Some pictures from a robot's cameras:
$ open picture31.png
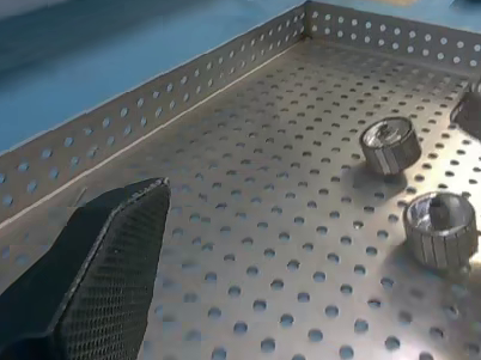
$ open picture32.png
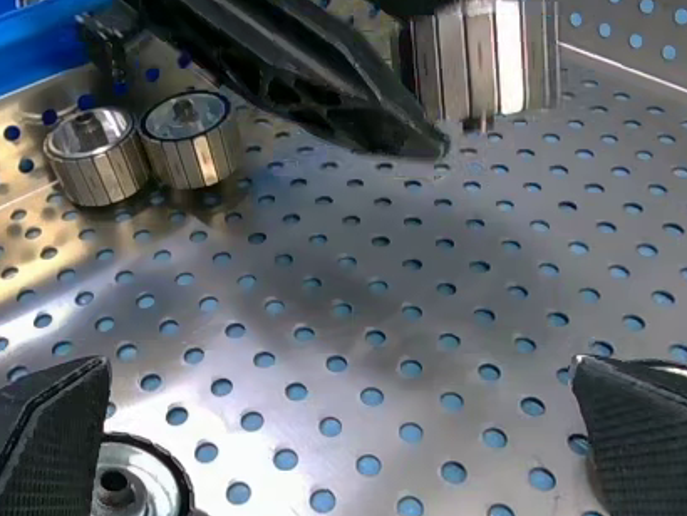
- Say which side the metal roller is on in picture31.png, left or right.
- right
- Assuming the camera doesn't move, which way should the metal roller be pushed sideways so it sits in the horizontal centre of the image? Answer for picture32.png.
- right
